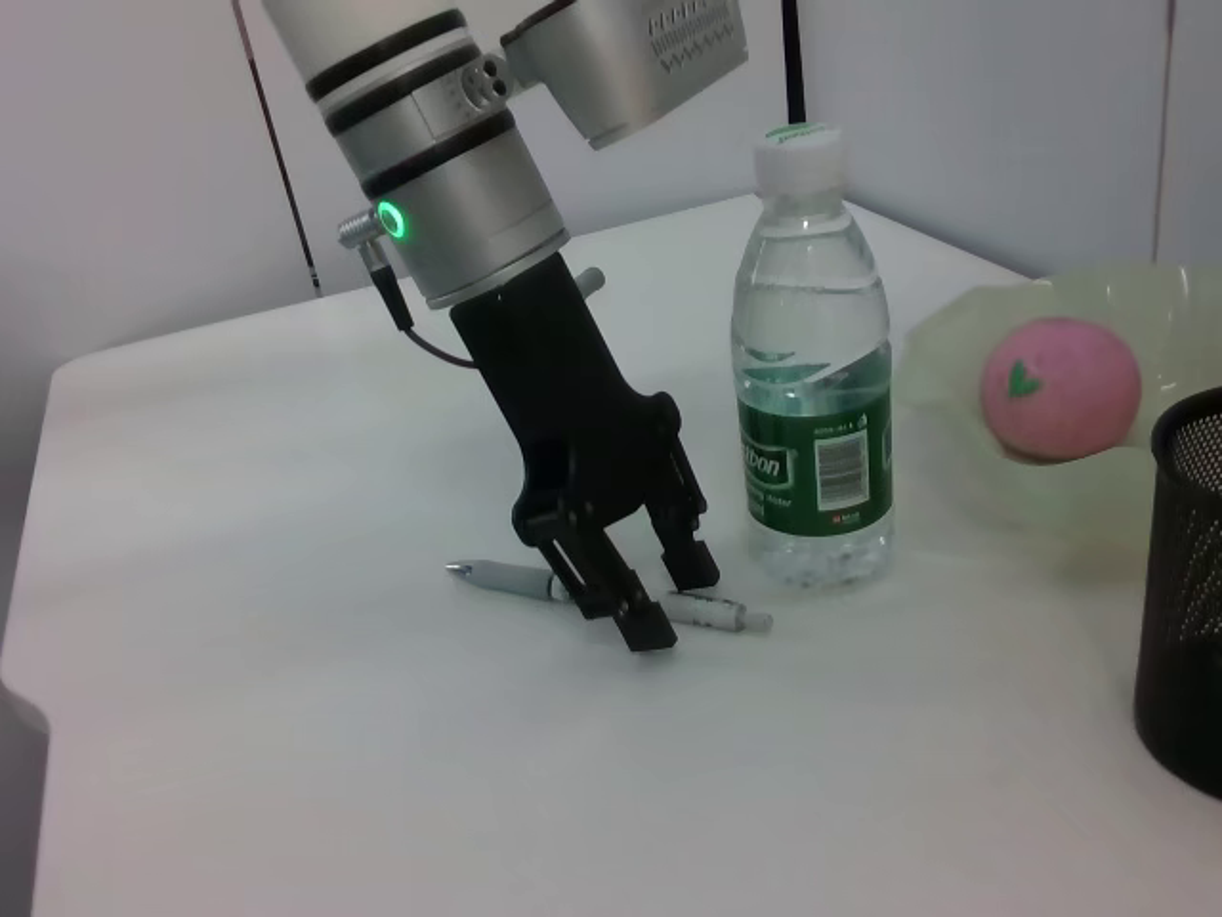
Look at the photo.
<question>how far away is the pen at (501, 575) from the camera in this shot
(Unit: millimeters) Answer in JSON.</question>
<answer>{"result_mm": 511}</answer>
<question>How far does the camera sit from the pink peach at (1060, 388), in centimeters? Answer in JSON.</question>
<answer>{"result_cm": 50.4}</answer>
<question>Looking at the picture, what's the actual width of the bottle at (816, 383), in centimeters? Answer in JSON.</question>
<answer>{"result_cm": 5.8}</answer>
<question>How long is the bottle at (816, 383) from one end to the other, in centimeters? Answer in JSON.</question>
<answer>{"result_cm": 17.8}</answer>
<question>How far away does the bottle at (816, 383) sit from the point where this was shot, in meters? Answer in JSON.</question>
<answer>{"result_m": 0.421}</answer>
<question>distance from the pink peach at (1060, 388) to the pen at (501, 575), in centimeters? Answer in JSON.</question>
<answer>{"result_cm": 25.7}</answer>
